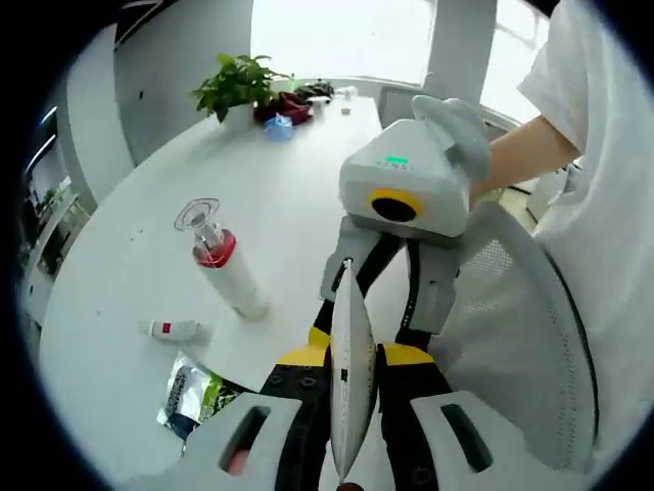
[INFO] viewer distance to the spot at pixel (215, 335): 230 millimeters
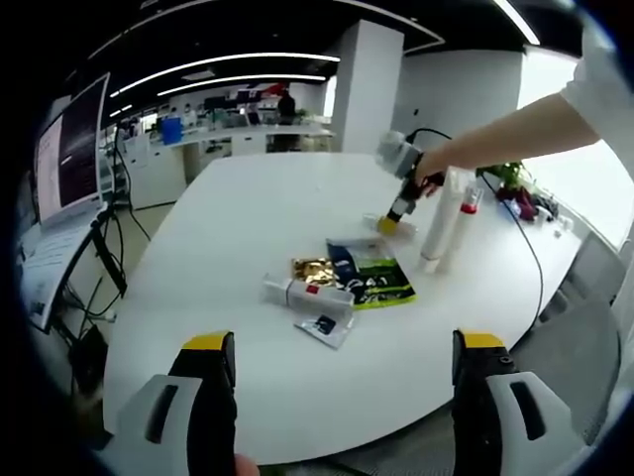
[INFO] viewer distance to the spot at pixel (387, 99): 2348 millimeters
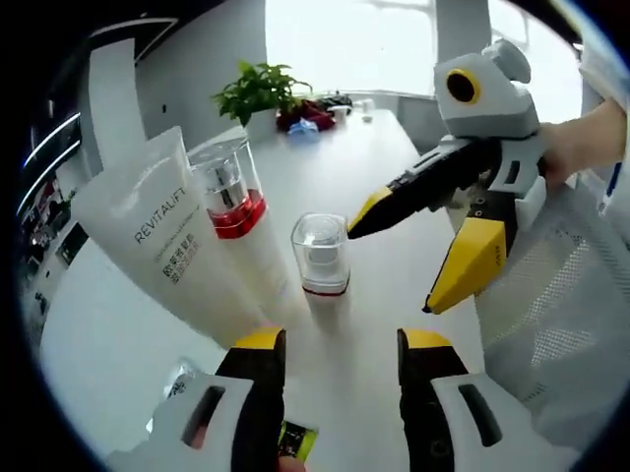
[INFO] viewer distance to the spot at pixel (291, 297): 190 millimeters
